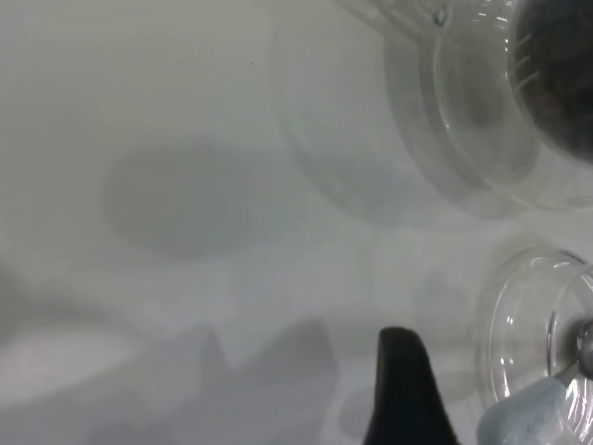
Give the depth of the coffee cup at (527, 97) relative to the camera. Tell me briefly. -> That's 20.5 cm.
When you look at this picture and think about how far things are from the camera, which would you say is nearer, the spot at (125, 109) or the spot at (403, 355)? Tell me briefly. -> The spot at (403, 355) is nearer the lens.
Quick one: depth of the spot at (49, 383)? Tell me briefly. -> The camera is 14.5 cm from the spot at (49, 383).
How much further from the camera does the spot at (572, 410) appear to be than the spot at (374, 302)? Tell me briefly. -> Around 5.1 cm, I think.
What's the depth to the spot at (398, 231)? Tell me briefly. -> 21.6 cm.
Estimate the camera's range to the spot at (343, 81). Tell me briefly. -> Roughly 21.3 cm.
